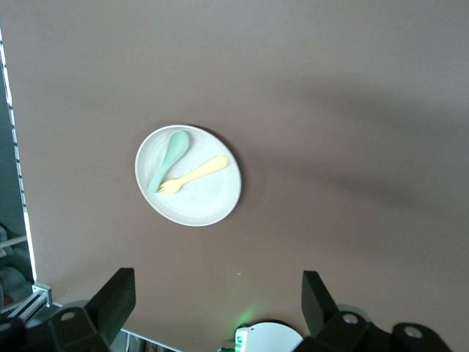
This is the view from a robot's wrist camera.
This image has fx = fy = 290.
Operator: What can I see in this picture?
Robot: A white plate holding a teal spoon and a yellow fork sits on a plain brownish-grey surface, with dark gripper fingers and part of a white object with a green glow along the bottom edge.
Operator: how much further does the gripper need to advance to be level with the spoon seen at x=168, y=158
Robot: Approximately 35.4 cm
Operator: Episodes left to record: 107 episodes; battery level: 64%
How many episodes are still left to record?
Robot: 107 episodes
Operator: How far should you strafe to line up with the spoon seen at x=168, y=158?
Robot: 11.4 cm left
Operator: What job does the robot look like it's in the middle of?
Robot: It seems to be handling tableware, perhaps placing cutlery on a plate or clearing it off, though the photo alone doesn't settle which.
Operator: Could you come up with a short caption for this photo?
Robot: A teal spoon and a yellow fork rest on a round white plate, seen from above a robot's dark gripper.
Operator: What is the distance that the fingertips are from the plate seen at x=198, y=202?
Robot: Approximately 39.4 cm
